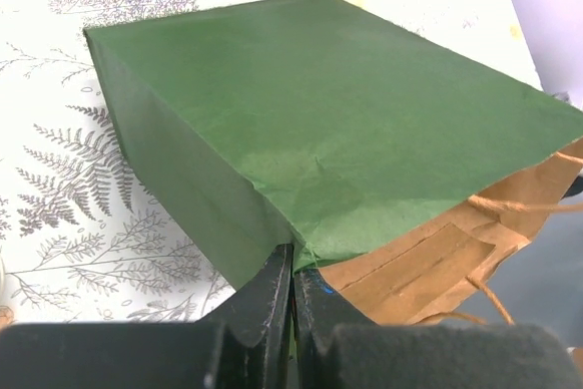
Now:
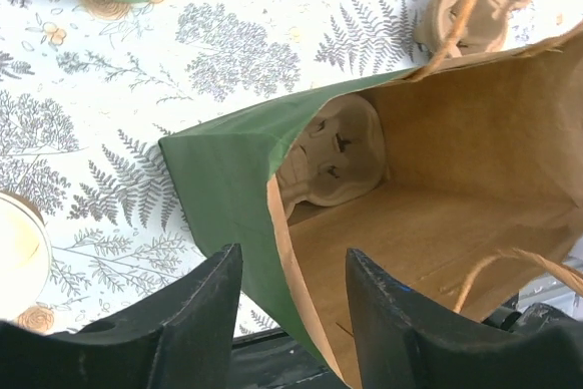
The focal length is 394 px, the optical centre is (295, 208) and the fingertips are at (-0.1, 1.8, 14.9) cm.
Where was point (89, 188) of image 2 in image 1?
[31, 197]
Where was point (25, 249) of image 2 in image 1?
out of view
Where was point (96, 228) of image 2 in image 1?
[57, 235]
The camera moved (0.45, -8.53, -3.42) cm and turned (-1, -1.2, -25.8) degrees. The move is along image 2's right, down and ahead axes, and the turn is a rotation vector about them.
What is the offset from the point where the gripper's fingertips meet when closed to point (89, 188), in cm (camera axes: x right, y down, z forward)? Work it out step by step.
In image 1: (31, 197)
Lens distortion: small
Without the rotation = (31, 197) rotated by (1, 1.2, 25.8) degrees = (74, 80)
Disparity in y = 80 - 188 = -108 px
Pixels from centre = 80 - 208 = -128 px
Depth = (focal length * move down - pixels from centre * move ahead) / disparity = (394 * (-8.53) - (-128) * (-3.42)) / (-108) = (-3360.82 - 437.76) / (-108) = -3798.58 / (-108) = 35.2 cm
Right of the camera ≈ -18.6 cm
Down from the camera ≈ -1.7 cm
From the fingertips = (right, down, depth) - fingertips = (-18.6, -1.7, 35.2) - (-0.1, 1.8, 14.9) = (-18.5, -3.5, 20.3) cm
Between the fingers? no
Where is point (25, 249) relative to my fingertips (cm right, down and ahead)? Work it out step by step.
In image 1: out of view, so can't triangulate
Depth ≈ 24.7 cm
Right of the camera ≈ -17.2 cm
Down from the camera ≈ 2.6 cm
From the fingertips = (right, down, depth) - fingertips = (-17.2, 2.6, 24.7) - (-0.1, 1.8, 14.9) = (-17.1, 0.8, 9.8) cm
Between the fingers? no
